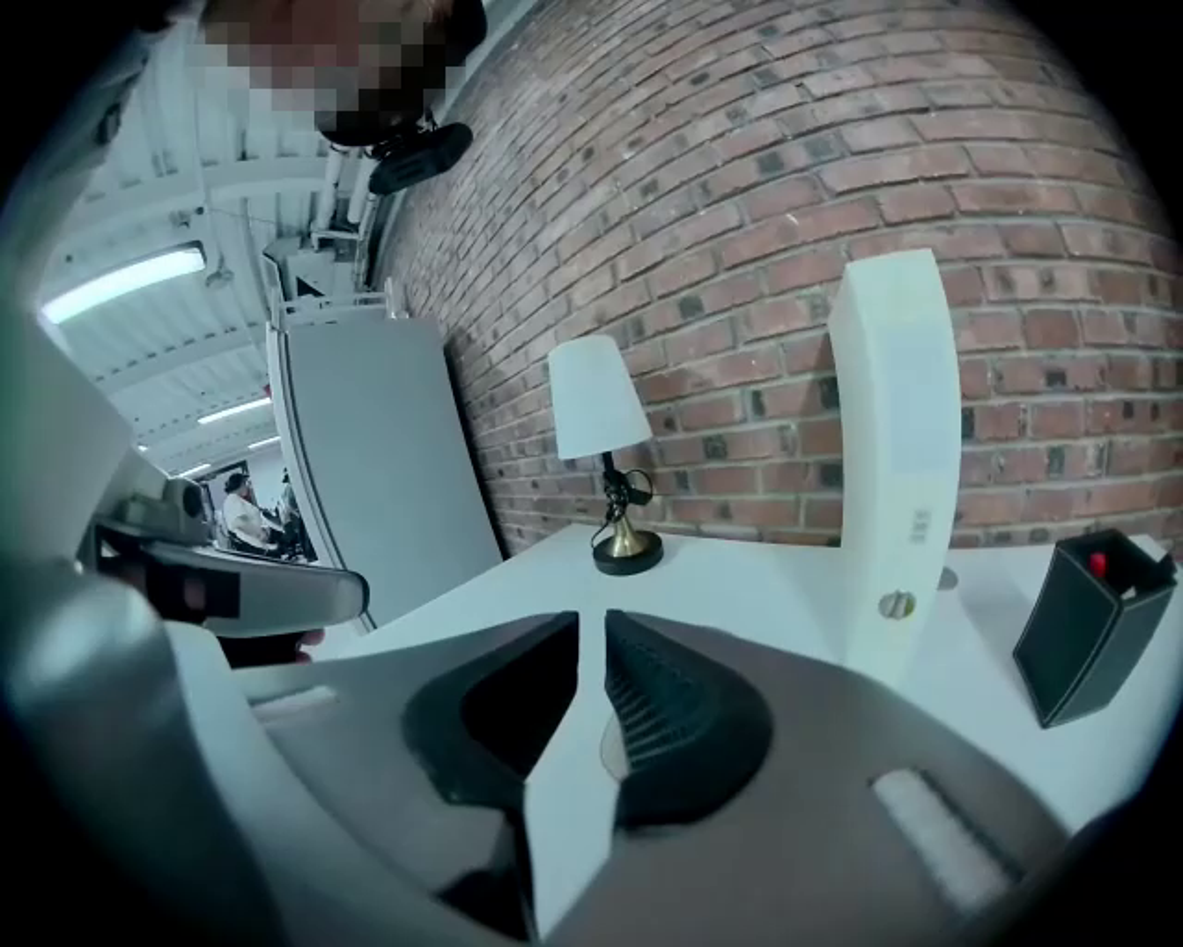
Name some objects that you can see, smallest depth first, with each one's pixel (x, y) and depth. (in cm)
- table lamp: [597, 409]; 39.7 cm
- grey partition panel: [390, 470]; 74.7 cm

